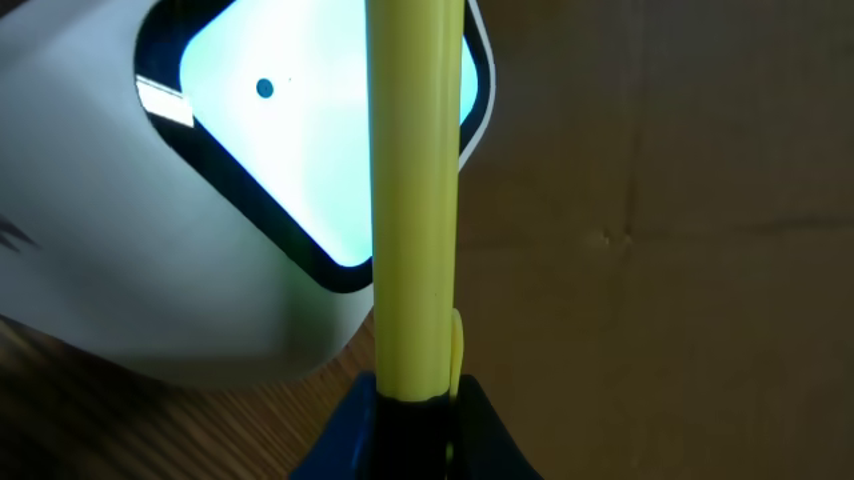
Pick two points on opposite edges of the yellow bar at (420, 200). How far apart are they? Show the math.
Physical size ≈ 1.2 cm
Edge pixels: (372, 200), (455, 200)
Apparent size = 455 - 372 = 83 px
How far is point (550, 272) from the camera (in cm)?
22.6
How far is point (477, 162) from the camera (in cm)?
20.4
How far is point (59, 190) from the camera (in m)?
0.06
